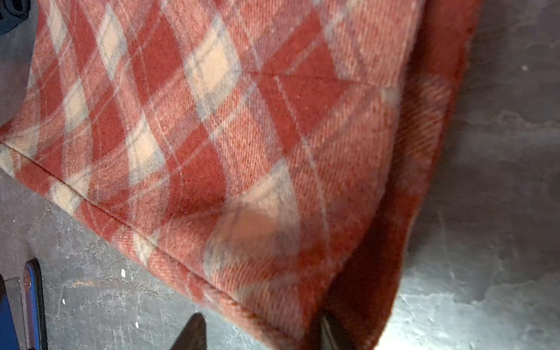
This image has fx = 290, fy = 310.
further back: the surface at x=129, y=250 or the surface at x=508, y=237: The surface at x=129, y=250.
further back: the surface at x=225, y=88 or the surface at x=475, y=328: The surface at x=225, y=88.
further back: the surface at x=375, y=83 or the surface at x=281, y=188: The surface at x=281, y=188.
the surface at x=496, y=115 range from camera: 11.8 centimeters.
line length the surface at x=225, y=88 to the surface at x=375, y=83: 8.2 centimeters.
